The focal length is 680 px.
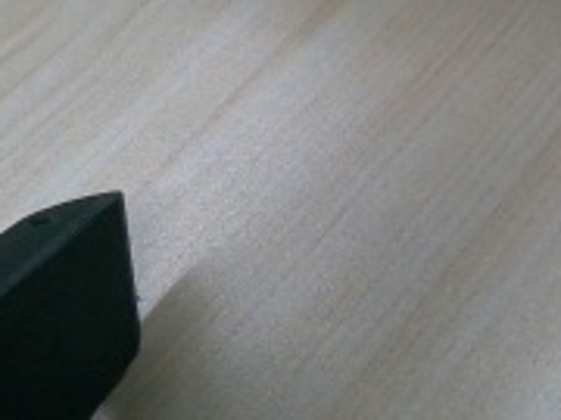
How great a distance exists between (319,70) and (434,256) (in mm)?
39

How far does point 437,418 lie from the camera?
91 millimetres

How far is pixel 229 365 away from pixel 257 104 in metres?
0.043

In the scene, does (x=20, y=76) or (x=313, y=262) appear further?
(x=20, y=76)

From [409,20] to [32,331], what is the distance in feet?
0.266

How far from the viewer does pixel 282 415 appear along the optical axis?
9.5 cm

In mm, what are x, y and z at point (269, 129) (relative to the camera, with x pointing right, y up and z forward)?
(-1, 13, 113)

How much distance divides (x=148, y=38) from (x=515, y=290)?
77mm

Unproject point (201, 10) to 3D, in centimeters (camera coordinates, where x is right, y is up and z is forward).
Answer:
(-1.4, 3.6, 12.5)

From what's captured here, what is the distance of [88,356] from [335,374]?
1.34 inches

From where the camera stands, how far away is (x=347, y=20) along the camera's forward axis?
0.392 feet

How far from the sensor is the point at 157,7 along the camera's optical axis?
0.416ft

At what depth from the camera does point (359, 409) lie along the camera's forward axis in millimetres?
93

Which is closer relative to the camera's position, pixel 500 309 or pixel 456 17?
pixel 500 309

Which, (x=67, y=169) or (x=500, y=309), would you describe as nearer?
(x=500, y=309)

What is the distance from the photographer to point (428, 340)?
0.095m

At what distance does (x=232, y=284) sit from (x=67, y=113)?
0.141 ft

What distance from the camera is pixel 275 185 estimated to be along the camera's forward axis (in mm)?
109

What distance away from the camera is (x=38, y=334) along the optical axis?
0.226 feet

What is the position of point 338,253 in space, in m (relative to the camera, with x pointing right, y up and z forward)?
(0.009, -0.007, 0.102)

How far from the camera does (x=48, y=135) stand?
119mm
